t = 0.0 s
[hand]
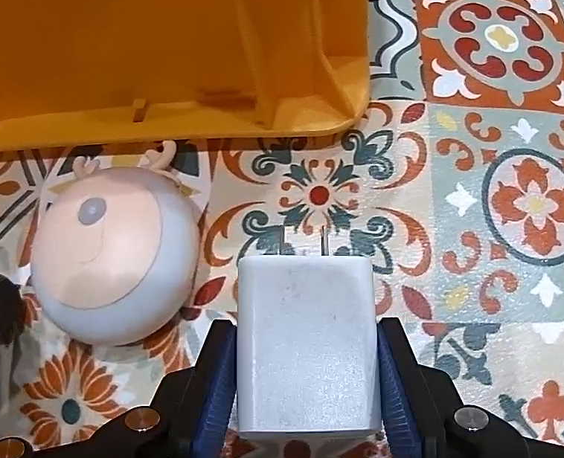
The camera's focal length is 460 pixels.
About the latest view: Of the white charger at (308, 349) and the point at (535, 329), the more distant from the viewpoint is the point at (535, 329).
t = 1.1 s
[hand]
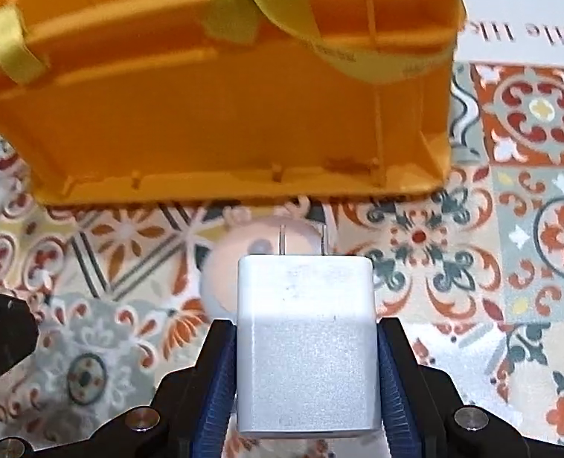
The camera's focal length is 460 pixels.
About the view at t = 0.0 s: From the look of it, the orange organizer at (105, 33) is 15.0 centimetres from the camera.
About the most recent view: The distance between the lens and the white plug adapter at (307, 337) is 11.2 centimetres.
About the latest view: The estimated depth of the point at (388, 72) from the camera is 17.4 centimetres.
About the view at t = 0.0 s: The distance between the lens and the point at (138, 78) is 17.8 centimetres.
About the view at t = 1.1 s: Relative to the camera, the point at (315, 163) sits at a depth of 26.2 centimetres.
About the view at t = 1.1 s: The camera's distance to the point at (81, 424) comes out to 23.0 centimetres.
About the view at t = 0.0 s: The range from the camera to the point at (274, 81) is 17.3 centimetres.
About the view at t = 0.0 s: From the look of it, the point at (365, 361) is 11.0 centimetres from the camera.
